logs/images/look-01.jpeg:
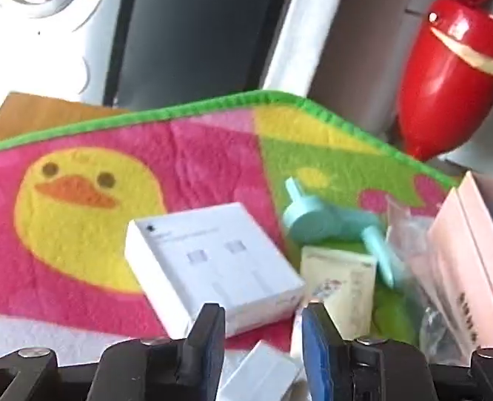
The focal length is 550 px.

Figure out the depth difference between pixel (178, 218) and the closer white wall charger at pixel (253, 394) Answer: ~3.3 inches
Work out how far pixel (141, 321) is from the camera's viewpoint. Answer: ~9.9 inches
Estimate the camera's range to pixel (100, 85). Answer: ~52.2 inches
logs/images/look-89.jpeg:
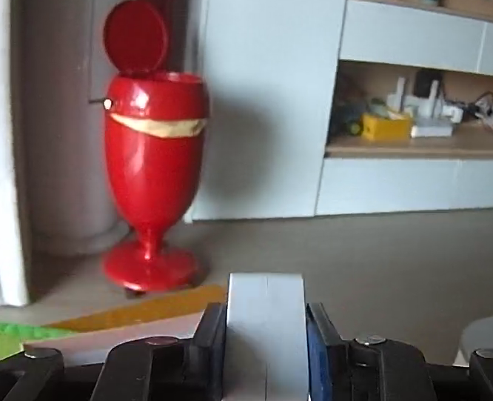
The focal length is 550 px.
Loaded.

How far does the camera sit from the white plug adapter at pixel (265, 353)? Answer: ~4.8 inches
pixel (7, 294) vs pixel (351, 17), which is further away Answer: Pixel (351, 17)
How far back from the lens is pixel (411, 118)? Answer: ~80.0 inches
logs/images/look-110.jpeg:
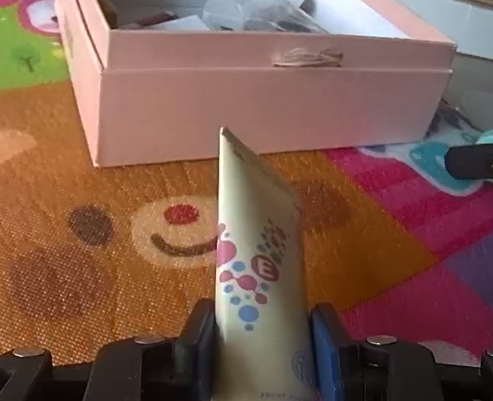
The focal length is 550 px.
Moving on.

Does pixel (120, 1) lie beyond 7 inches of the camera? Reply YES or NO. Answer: YES
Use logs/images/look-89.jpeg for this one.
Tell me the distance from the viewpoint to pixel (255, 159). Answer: ~69.1 inches
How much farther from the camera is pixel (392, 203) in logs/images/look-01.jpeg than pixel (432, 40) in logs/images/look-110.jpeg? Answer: 4.5 inches
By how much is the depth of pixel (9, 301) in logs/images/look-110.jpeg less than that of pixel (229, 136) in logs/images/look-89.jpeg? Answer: 59.9 inches
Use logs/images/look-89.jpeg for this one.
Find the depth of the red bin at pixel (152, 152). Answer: ~47.3 inches
